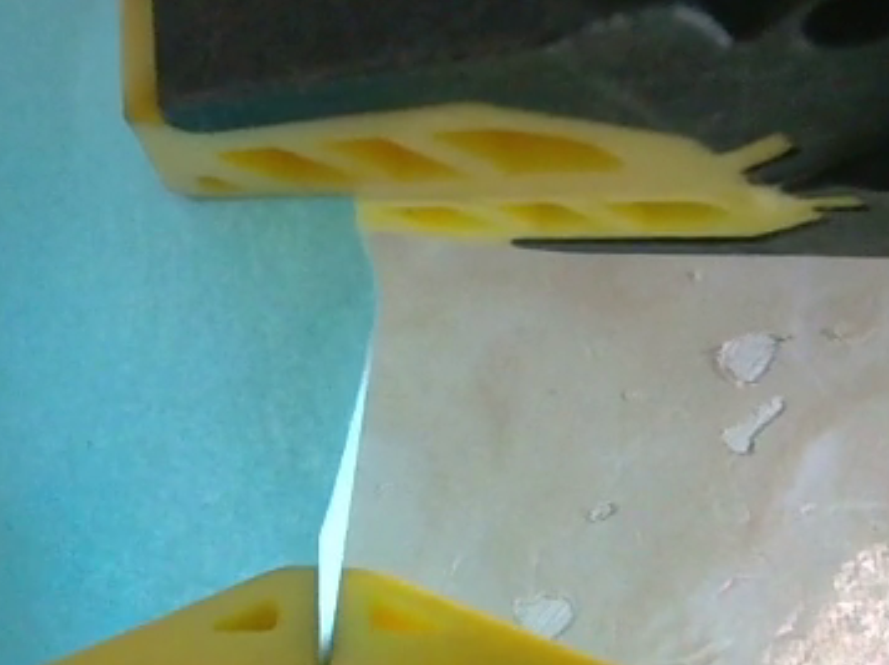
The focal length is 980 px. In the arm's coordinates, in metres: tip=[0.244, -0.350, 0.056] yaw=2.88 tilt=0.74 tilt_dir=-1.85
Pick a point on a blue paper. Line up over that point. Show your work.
Blue paper: at (80, 377)
Going straight down, the gripper lands at: (320, 596)
Error right in the image ≈ -0.034 m
Error up in the image ≈ 0.029 m
Image right, in the arm's axes = (cos(yaw), sin(yaw)) = (cos(2.88), sin(2.88)) = (-0.966, 0.259)
Image up, in the arm's axes = (-sin(yaw), cos(yaw)) = (-0.259, -0.966)
Move = error right × image right + error up × image up = -0.034 × (-0.966, 0.259) + 0.029 × (-0.259, -0.966) = (0.025, -0.037) m
Target = tip + move = (0.244, -0.350) + (0.025, -0.037) = (0.269, -0.387) m
Distance to move = √(0.025² + (-0.037)²) = 0.045 m
Lined up before the move (within 0.02 m)? 0.045 ≥ 0.02, so no
